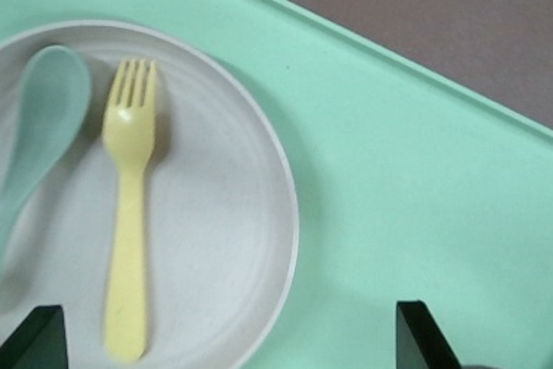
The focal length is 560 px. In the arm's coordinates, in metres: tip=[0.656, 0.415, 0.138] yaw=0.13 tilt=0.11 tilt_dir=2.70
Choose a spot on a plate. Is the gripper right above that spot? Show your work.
Plate: at (222, 202)
Going straight down, the gripper lands at: (269, 211)
Gap right in the image ≈ -0.025 m
Gap up in the image ≈ 0.004 m
Image right, in the arm's axes = (cos(yaw), sin(yaw)) = (cos(0.13), sin(0.13)) = (0.992, 0.130)
Image up, in the arm's axes = (-sin(yaw), cos(yaw)) = (-0.130, 0.992)
Move = gap right * image right + gap up * image up = -0.025 * (0.992, 0.130) + 0.004 * (-0.130, 0.992) = (-0.025, 0.001) m
Target = tip + move = (0.656, 0.415) + (-0.025, 0.001) = (0.631, 0.416) m
Length of the move = sqrt((-0.025)^2 + 0.001^2) = 0.025 m
Lined up (within 0.02 m)? 0.025 >= 0.02, so no
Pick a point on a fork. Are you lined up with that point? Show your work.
Fork: at (128, 132)
Going straight down, the gripper lands at: (269, 211)
Gap right in the image ≈ -0.068 m
Gap up in the image ≈ 0.043 m
Image right, in the arm's axes = (cos(yaw), sin(yaw)) = (cos(0.13), sin(0.13)) = (0.992, 0.130)
Image up, in the arm's axes = (-sin(yaw), cos(yaw)) = (-0.130, 0.992)
Move = gap right * image right + gap up * image up = -0.068 * (0.992, 0.130) + 0.043 * (-0.130, 0.992) = (-0.073, 0.034) m
Target = tip + move = (0.656, 0.415) + (-0.073, 0.034) = (0.583, 0.449) m
Length of the move = sqrt((-0.073)^2 + 0.034^2) = 0.081 m
Lined up (within 0.02 m)? 0.081 >= 0.02, so no
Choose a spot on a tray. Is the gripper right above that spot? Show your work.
Tray: at (441, 198)
Going straight down, the gripper lands at: (269, 211)
Gap right in the image ≈ 0.089 m
Gap up in the image ≈ 0.007 m
Image right, in the arm's axes = (cos(yaw), sin(yaw)) = (cos(0.13), sin(0.13)) = (0.992, 0.130)
Image up, in the arm's axes = (-sin(yaw), cos(yaw)) = (-0.130, 0.992)
Move = gap right * image right + gap up * image up = 0.089 * (0.992, 0.130) + 0.007 * (-0.130, 0.992) = (0.087, 0.019) m
Target = tip + move = (0.656, 0.415) + (0.087, 0.019) = (0.743, 0.434) m
Length of the move = sqrt(0.087^2 + 0.019^2) = 0.089 m
Lined up (within 0.02 m)? 0.089 >= 0.02, so no
